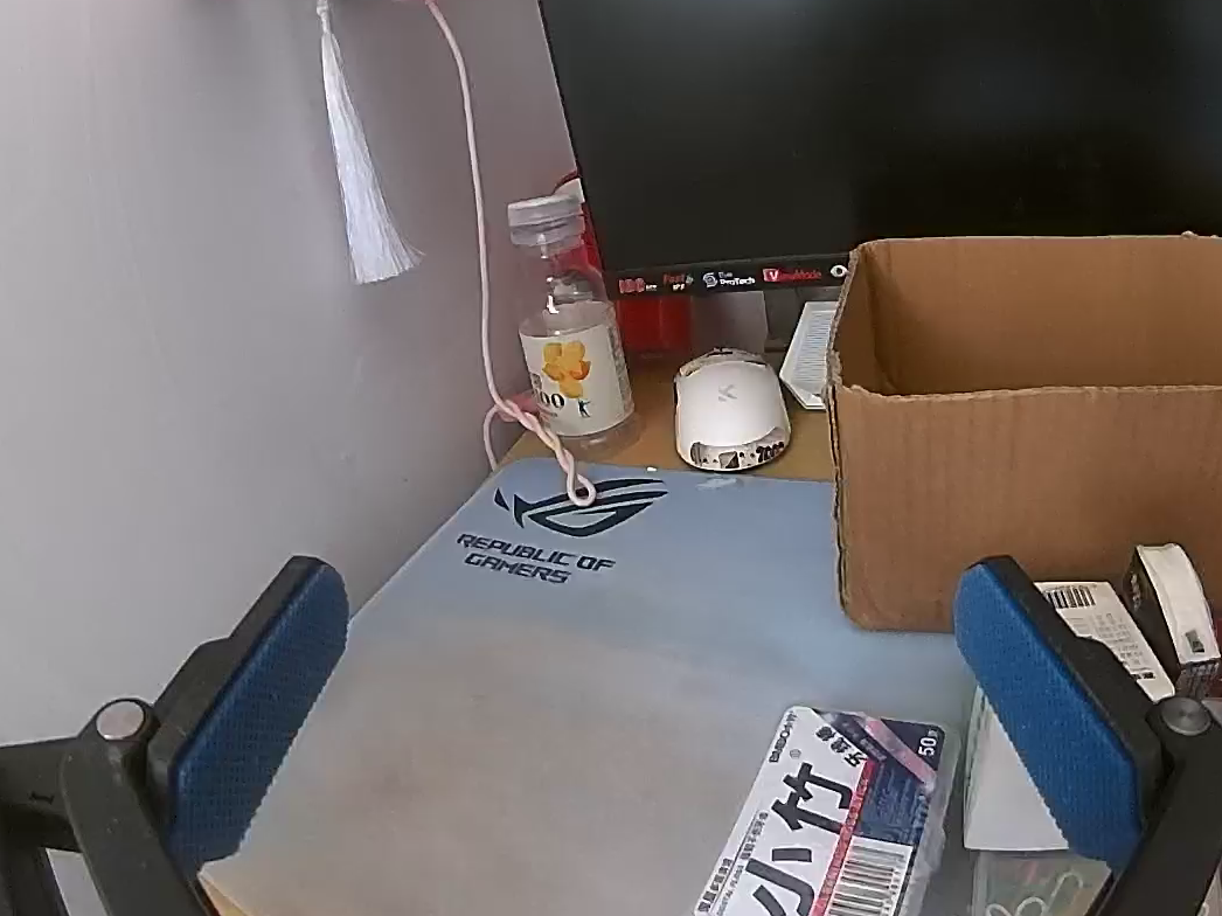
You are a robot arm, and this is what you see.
<question>Suppose the arm on whichever side of the frame is closer handles the cardboard box at (1055, 404). Is that the left-side arm?</question>
<answer>No.</answer>
<question>Were the cardboard box at (1055, 404) exchanged with an item placed at the very middle of the picture, in which direction, right or left, would the item be carried?</question>
<answer>Right.</answer>
